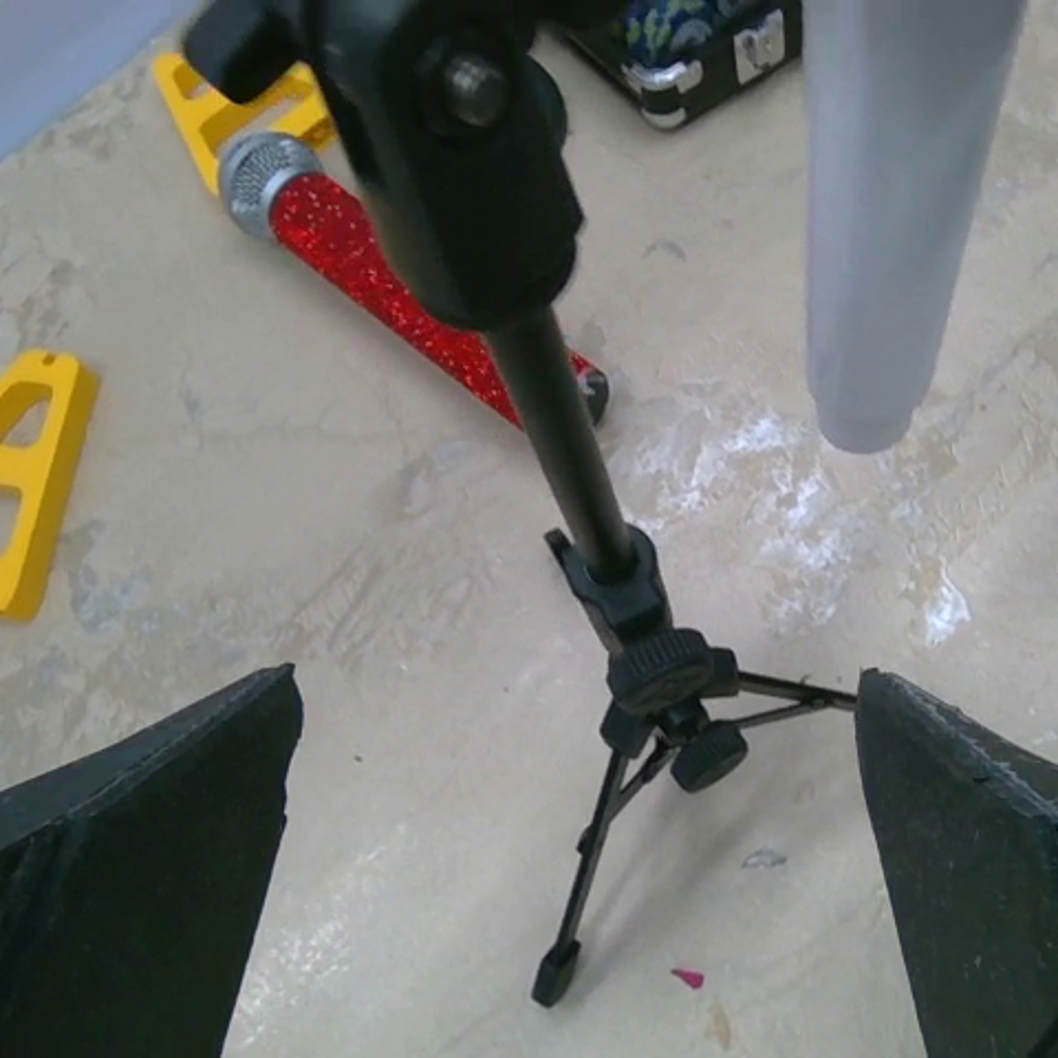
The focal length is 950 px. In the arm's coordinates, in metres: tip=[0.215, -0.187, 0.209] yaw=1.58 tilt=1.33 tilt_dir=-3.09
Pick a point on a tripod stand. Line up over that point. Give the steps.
Tripod stand: pixel (439, 98)
Spot straight below the gripper: (694, 877)
Error right in the picture ≈ 0.004 m
Error up in the picture ≈ 0.027 m
Picture right, in the arm's axes = (cos(yaw), sin(yaw)) = (cos(1.58), sin(1.58)) = (-0.009, 1.000)
Picture up, in the arm's axes = (-sin(yaw), cos(yaw)) = (-1.000, -0.009)
Move = error right × picture right + error up × picture up = 0.004 × (-0.009, 1.000) + 0.027 × (-1.000, -0.009) = (-0.027, 0.004) m
Goal = tip + move = (0.215, -0.187) + (-0.027, 0.004) = (0.188, -0.183) m
Length of the move = √((-0.027)² + 0.004²) = 0.027 m
Lined up already (within 0.02 m)? 0.027 ≥ 0.02, so no
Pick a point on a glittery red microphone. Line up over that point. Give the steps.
Glittery red microphone: pixel (298, 210)
Spot straight below the gripper: (694, 877)
Error right in the picture ≈ -0.166 m
Error up in the picture ≈ 0.286 m
Picture right, in the arm's axes = (cos(yaw), sin(yaw)) = (cos(1.58), sin(1.58)) = (-0.009, 1.000)
Picture up, in the arm's axes = (-sin(yaw), cos(yaw)) = (-1.000, -0.009)
Move = error right × picture right + error up × picture up = -0.166 × (-0.009, 1.000) + 0.286 × (-1.000, -0.009) = (-0.285, -0.169) m
Goal = tip + move = (0.215, -0.187) + (-0.285, -0.169) = (-0.070, -0.356) m
Length of the move = √((-0.285)² + (-0.169)²) = 0.331 m
Lined up already (within 0.02 m)? 0.331 ≥ 0.02, so no
